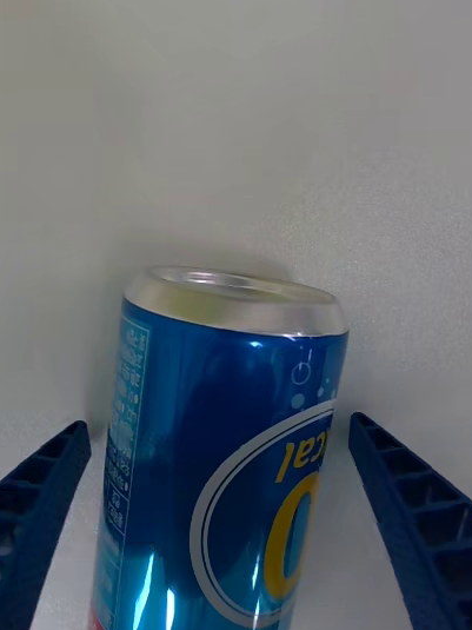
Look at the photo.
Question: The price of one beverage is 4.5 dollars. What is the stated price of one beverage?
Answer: 4.5 dollars

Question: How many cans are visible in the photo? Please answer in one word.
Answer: One

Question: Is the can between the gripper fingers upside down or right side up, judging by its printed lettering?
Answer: The can's printed lettering appears upside down.

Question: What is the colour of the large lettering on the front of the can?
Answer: The large lettering is yellow.

Question: The blue can at (226, 475): more than 5 centimetres from the lens or not? (Y/N)
Answer: Y.

